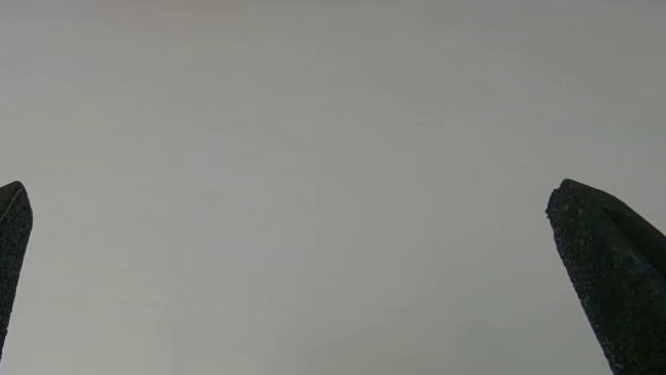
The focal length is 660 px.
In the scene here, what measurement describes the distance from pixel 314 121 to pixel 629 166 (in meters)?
0.153

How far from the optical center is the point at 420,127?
349 mm

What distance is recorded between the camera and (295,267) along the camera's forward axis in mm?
275

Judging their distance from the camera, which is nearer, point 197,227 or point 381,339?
point 381,339

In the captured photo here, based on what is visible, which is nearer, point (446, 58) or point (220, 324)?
point (220, 324)

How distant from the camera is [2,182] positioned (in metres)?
0.304

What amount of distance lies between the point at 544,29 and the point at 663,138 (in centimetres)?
11.1

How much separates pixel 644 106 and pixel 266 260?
0.223 m

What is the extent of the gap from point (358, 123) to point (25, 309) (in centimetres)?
18.8

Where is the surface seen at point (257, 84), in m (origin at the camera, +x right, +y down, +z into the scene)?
(-0.044, -0.058, 0.374)

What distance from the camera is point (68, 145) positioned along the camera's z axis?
12.92 inches

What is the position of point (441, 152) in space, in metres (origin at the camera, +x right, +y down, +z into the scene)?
(0.052, -0.017, 0.335)

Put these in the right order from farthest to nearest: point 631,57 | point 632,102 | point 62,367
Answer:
point 631,57
point 632,102
point 62,367

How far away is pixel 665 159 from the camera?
338 mm

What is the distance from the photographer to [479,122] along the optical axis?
1.167 ft

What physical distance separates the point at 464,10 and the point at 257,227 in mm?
233

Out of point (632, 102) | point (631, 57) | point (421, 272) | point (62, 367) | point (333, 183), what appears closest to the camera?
point (62, 367)

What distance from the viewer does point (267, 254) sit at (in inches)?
10.97

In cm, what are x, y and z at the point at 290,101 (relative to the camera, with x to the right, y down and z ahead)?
(-2.4, -4.6, 36.3)

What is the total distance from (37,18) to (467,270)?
32.6 centimetres

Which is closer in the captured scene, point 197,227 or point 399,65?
point 197,227

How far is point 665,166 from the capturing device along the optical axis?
1.097 ft

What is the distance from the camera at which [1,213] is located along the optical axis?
0.330ft
